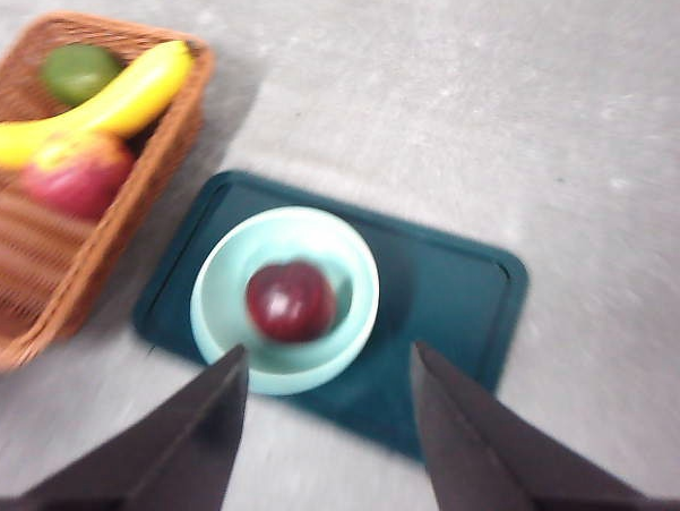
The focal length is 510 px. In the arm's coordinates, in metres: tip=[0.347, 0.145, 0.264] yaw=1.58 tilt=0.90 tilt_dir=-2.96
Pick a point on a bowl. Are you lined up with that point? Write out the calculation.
Bowl: pixel (220, 289)
Going straight down, the gripper lands at: (402, 463)
Gap right in the image ≈ -0.112 m
Gap up in the image ≈ 0.105 m
Image right, in the arm's axes = (cos(yaw), sin(yaw)) = (cos(1.58), sin(1.58)) = (-0.009, 1.000)
Image up, in the arm's axes = (-sin(yaw), cos(yaw)) = (-1.000, -0.009)
Move = gap right * image right + gap up * image up = -0.112 * (-0.009, 1.000) + 0.105 * (-1.000, -0.009) = (-0.104, -0.113) m
Goal = tip + move = (0.347, 0.145) + (-0.104, -0.113) = (0.243, 0.032) m
Distance to move = sqrt((-0.104)^2 + (-0.113)^2) = 0.154 m
Lined up (within 0.02 m)? 0.154 >= 0.02, so no
